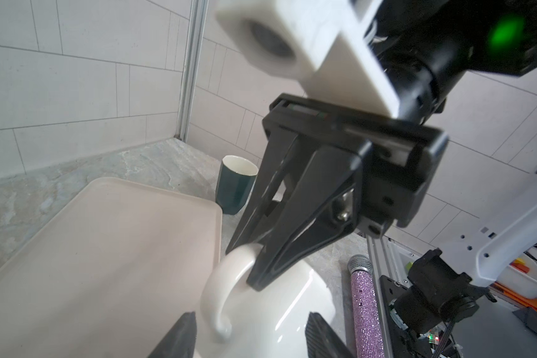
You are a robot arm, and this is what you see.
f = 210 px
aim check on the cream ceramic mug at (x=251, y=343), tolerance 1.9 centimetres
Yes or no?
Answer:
No
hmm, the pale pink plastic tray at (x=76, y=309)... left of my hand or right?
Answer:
Left
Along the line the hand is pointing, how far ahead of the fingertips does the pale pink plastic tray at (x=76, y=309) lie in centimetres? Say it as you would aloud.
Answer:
Eleven centimetres
